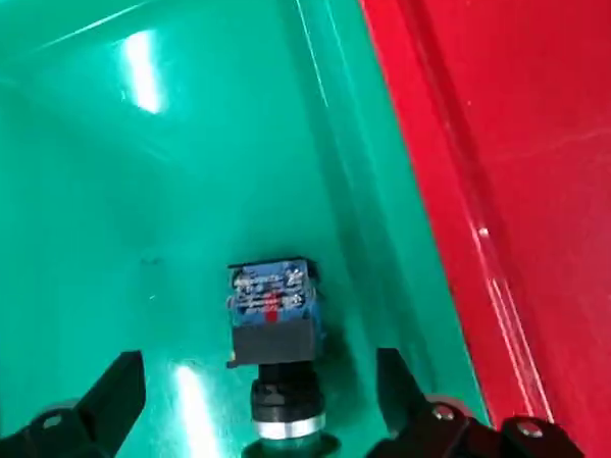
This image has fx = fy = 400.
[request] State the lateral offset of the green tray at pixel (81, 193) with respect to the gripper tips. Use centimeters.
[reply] Roughly 10.6 centimeters left for the green tray at pixel (81, 193).
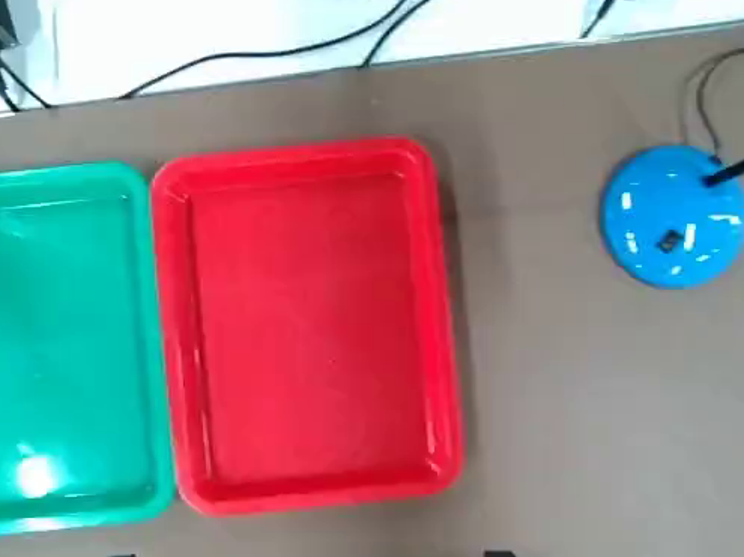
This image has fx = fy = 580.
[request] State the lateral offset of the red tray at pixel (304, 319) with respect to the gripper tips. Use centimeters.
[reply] Roughly 3.6 centimeters left for the red tray at pixel (304, 319).
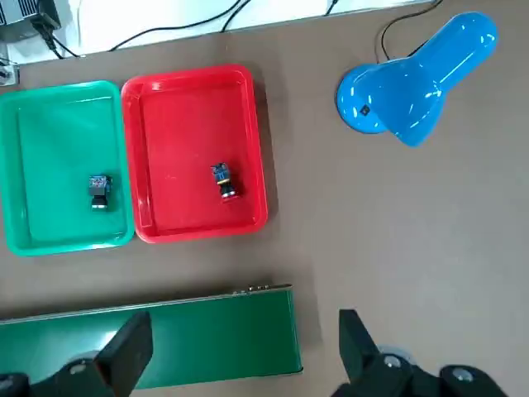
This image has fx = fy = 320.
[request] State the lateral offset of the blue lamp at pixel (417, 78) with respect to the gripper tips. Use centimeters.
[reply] Roughly 17.0 centimeters right for the blue lamp at pixel (417, 78).
